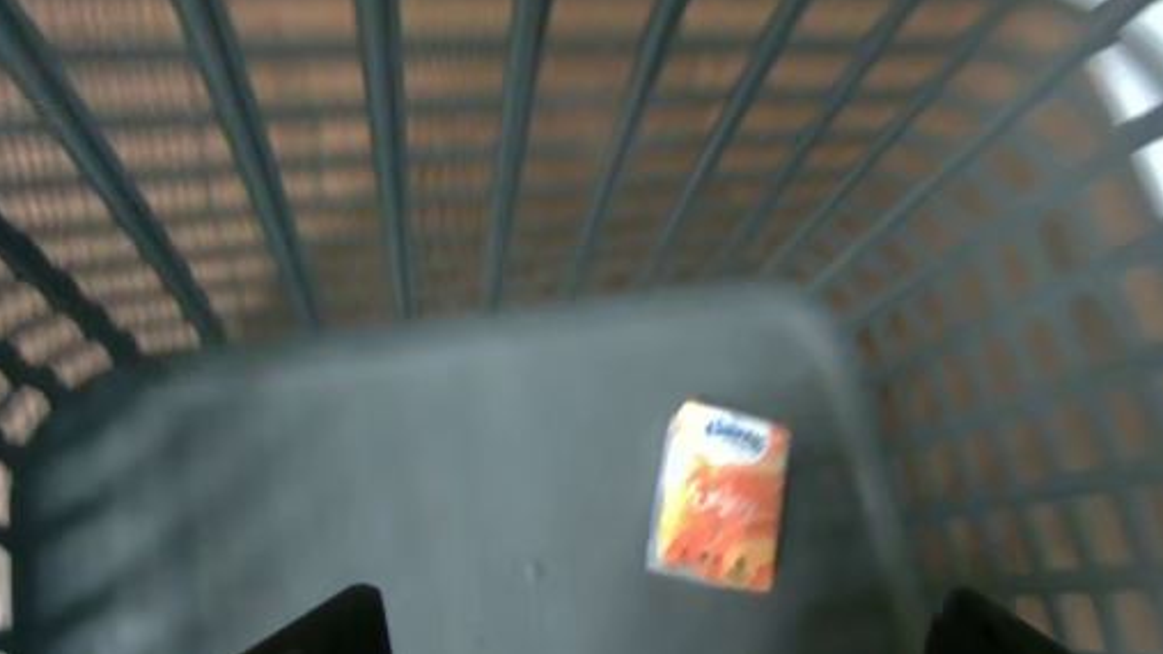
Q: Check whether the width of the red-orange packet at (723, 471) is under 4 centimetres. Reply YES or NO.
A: NO
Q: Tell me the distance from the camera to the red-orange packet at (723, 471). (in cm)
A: Approximately 33.8 centimetres
